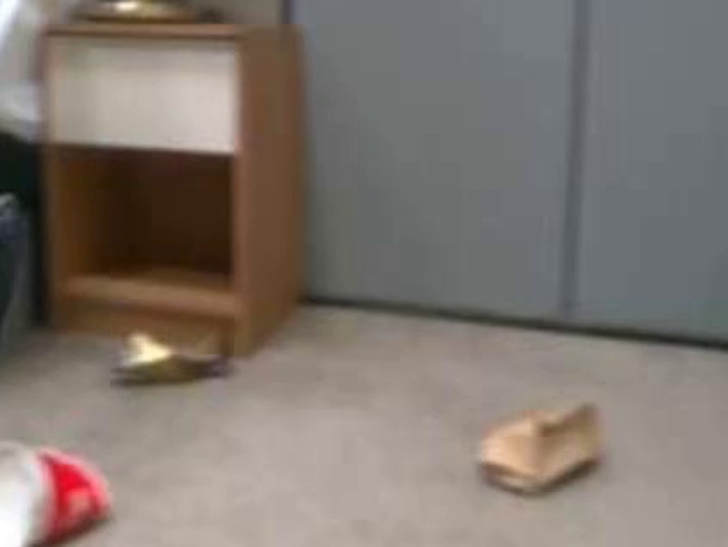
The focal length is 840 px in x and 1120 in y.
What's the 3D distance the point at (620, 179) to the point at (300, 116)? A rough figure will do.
About 2ft

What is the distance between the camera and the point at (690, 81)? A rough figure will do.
About 5ft

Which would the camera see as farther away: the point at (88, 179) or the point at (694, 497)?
The point at (88, 179)

